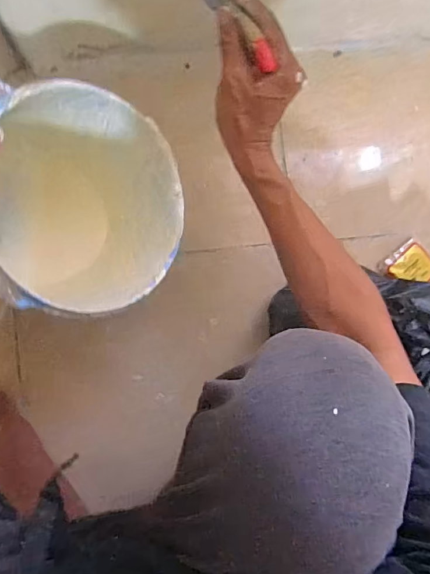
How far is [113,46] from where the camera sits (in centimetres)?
55.9

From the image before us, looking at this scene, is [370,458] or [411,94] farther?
[411,94]

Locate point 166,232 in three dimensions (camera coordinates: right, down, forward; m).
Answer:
(-0.055, -0.062, 0.470)

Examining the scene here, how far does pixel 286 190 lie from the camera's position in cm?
39.8

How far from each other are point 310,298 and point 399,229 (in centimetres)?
30.8

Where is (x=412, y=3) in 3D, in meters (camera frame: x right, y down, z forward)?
(0.297, -0.427, 0.611)

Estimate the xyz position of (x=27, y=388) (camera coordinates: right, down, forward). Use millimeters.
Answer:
(-254, 138, 577)

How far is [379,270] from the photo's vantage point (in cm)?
63.1

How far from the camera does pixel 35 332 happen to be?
58.4 cm

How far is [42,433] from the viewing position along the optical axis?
571mm

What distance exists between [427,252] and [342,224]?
0.454ft

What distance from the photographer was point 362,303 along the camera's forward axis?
1.310ft

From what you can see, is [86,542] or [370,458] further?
[86,542]

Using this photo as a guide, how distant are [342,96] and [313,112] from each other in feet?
0.195

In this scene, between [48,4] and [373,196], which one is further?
[373,196]

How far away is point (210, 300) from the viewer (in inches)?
24.50

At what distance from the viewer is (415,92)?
64.9 cm

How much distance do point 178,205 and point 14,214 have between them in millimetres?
214

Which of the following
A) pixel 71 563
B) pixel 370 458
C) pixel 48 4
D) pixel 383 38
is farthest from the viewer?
pixel 383 38

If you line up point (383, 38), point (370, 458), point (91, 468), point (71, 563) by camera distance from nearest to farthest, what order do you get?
point (370, 458) < point (71, 563) < point (91, 468) < point (383, 38)

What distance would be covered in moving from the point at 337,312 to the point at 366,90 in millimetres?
431

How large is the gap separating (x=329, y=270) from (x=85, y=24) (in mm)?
439

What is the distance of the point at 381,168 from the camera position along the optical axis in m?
0.636
